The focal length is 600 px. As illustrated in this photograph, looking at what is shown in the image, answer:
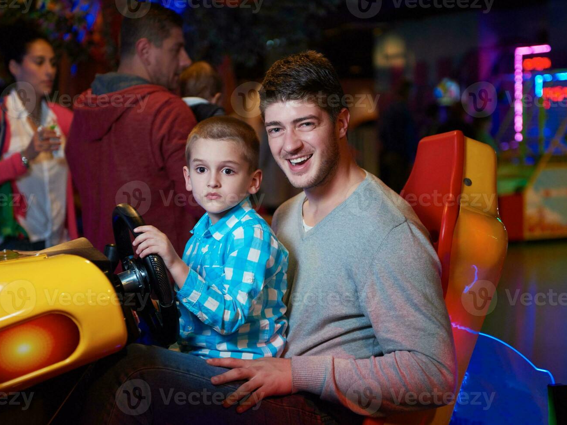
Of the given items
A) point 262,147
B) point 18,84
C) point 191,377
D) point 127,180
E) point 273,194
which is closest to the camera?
point 191,377

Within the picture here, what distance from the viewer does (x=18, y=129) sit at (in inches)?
108

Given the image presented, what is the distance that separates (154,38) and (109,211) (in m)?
0.69

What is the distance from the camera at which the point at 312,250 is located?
1.45m

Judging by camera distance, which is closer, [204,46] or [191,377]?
[191,377]

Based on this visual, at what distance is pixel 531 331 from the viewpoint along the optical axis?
11.1 feet

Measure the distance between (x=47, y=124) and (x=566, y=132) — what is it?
5.58m

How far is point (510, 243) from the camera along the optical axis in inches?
247

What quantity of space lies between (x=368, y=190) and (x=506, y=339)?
2205mm

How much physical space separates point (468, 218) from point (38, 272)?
0.95 metres

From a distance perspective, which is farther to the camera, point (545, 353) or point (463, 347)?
point (545, 353)

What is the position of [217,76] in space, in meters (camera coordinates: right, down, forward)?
(-0.31, -0.64, 2.80)

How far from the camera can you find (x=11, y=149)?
2.70 meters

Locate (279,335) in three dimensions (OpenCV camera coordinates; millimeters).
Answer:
(-10, 293, 1430)

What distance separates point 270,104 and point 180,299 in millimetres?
517

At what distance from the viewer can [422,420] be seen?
4.43ft

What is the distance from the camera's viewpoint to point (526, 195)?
20.4ft

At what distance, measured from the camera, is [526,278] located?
178 inches

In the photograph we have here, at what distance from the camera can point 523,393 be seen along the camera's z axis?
1497 mm

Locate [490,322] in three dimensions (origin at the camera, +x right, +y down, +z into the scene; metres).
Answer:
(1.23, 0.65, 3.58)

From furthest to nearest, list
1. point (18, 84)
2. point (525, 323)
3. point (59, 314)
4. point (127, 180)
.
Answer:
point (525, 323) → point (18, 84) → point (127, 180) → point (59, 314)

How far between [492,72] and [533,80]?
4.70ft

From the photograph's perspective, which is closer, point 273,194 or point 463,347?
point 463,347
